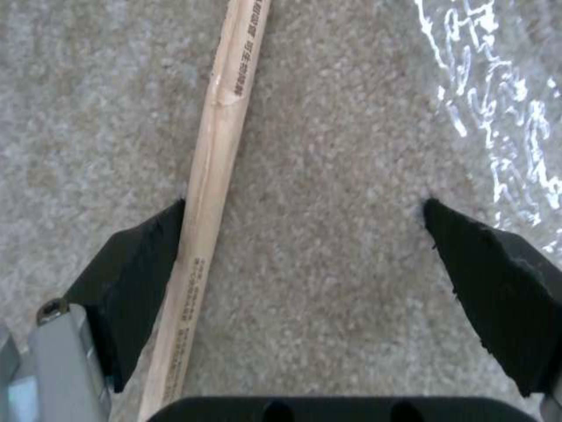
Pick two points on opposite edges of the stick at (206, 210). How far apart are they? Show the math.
Real size ≈ 1.4 cm
Edges: (185, 206), (221, 213)
Size in the image = sqrt((221 - 185)^2 + (213 - 206)^2) = 37 px
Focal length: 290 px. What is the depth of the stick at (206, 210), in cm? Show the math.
Depth = focal length * real size / size in the image = 290 * 1.4 / 37 = 11.0 cm
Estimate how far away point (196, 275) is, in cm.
11.1
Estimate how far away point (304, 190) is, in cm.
11.7
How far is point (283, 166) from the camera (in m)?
0.117
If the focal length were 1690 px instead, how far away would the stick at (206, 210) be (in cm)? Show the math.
Depth = focal length * real size / size in the image = 1690 * 1.4 / 37 = 63.9 cm
